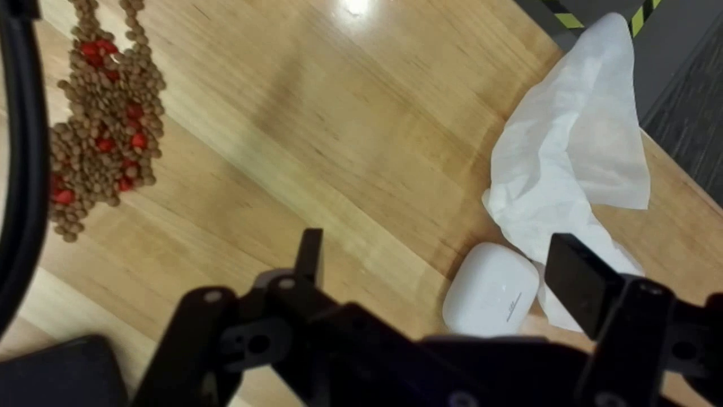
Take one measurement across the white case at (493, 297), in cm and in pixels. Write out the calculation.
True size ≈ 4.8 cm
Edges: (454, 277), (526, 314)
Apparent size = √((526 − 454)² + (314 − 277)²) = 81 px
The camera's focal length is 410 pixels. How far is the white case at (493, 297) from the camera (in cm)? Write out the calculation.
Distance = focal length × true size ÷ apparent size = 410 × 4.8 ÷ 81 = 24.3 cm
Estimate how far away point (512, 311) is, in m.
0.25
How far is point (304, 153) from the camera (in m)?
0.25
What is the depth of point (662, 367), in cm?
8.0
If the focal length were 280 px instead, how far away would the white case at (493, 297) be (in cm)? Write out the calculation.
Distance = focal length × true size ÷ apparent size = 280 × 4.8 ÷ 81 = 16.6 cm
